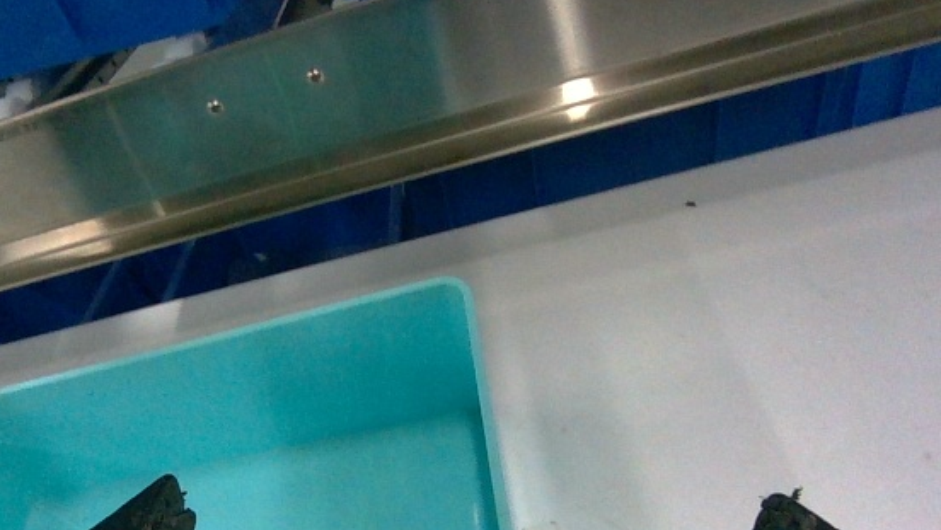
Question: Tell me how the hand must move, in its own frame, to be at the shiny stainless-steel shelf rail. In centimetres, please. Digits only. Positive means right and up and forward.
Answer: (-3.3, 1.0, 29.8)

